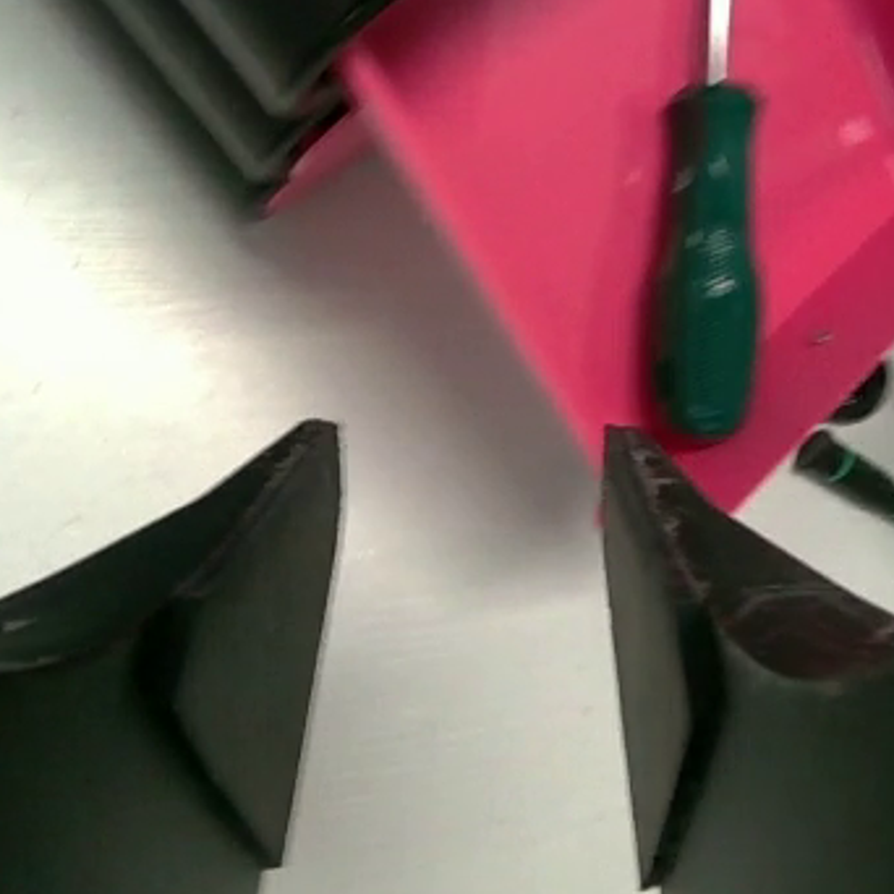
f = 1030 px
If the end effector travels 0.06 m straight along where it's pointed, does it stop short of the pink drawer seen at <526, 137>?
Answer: yes
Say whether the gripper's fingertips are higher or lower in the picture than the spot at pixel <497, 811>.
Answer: higher
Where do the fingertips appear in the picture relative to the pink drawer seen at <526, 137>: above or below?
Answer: below
